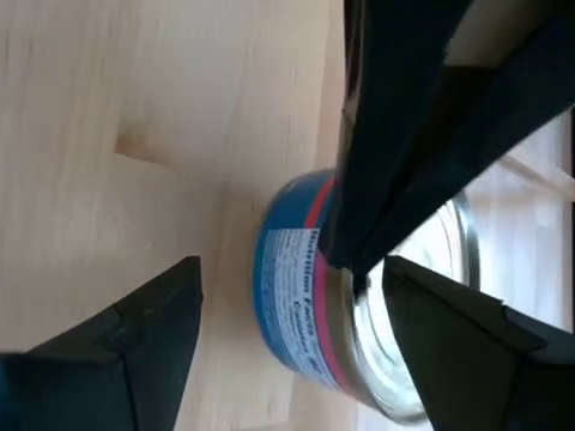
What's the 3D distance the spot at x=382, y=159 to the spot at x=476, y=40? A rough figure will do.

1 inch

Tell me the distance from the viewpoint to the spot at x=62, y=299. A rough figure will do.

5 inches

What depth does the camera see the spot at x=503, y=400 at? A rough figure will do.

3 inches

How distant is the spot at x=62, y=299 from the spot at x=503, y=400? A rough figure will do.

5 inches

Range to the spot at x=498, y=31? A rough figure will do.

3 inches

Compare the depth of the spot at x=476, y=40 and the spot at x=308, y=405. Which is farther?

the spot at x=308, y=405

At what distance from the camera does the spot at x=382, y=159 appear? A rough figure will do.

3 inches

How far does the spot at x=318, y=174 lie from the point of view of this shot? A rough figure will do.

5 inches

